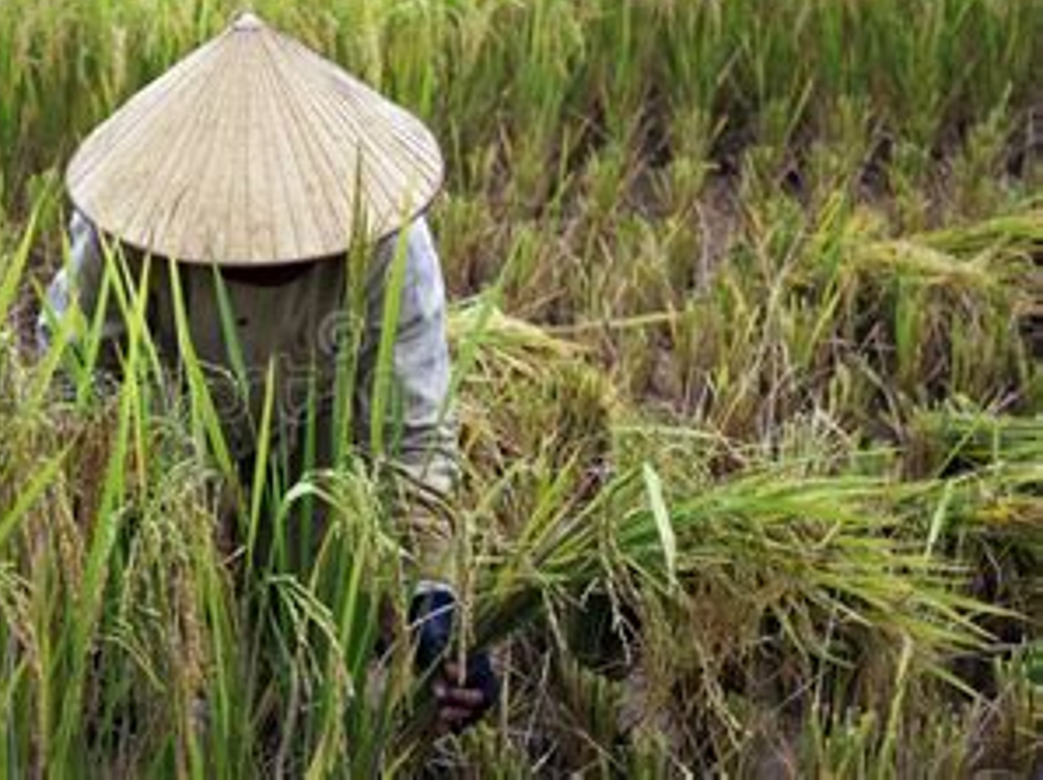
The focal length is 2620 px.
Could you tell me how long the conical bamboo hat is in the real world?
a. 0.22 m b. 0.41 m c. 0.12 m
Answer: b
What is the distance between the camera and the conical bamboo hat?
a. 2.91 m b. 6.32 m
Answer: a
